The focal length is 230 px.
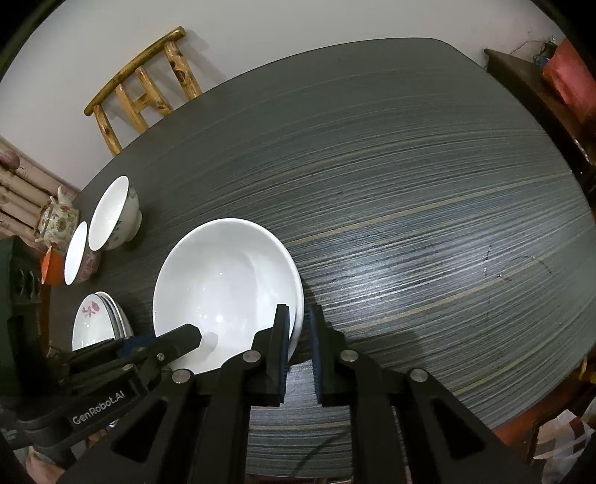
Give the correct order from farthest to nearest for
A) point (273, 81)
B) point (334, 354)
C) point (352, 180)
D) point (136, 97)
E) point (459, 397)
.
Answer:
point (136, 97), point (273, 81), point (352, 180), point (459, 397), point (334, 354)

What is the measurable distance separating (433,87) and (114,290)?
0.504 metres

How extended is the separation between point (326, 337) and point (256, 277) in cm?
7.2

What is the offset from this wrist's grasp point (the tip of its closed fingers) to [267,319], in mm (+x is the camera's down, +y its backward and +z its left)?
(9, -15, 19)

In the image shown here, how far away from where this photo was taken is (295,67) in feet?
0.957

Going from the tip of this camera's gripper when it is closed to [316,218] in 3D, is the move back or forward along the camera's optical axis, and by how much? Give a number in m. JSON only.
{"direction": "forward", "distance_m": 0.057}

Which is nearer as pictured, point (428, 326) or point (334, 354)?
point (334, 354)

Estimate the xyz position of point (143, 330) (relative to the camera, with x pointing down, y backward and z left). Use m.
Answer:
(0.090, -0.202, 0.167)

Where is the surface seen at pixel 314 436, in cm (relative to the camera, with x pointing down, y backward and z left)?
(13.6, -12.6, -1.3)

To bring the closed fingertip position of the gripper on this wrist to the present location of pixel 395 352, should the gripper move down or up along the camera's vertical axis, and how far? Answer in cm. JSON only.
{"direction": "down", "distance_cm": 3.3}

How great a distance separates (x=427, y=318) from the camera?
0.443ft

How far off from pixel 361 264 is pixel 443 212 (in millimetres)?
81

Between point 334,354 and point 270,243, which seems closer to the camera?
point 334,354

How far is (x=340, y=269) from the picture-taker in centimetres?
16.7

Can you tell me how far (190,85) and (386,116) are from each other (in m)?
0.456

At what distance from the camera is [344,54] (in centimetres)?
27.5

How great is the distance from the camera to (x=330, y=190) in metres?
0.191

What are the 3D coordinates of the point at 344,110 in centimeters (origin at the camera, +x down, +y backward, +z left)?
(-15.7, -22.2, -5.5)

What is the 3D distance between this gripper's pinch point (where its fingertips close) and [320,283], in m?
0.043

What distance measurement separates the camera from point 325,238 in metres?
0.179

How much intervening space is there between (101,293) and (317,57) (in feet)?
1.551

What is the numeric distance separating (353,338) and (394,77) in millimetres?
313

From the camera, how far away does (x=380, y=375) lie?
2.48 inches

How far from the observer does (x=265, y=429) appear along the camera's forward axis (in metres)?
0.137

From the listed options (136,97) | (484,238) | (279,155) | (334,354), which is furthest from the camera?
(136,97)

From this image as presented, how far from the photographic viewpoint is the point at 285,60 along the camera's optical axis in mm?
315

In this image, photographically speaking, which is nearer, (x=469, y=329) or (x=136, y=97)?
(x=469, y=329)
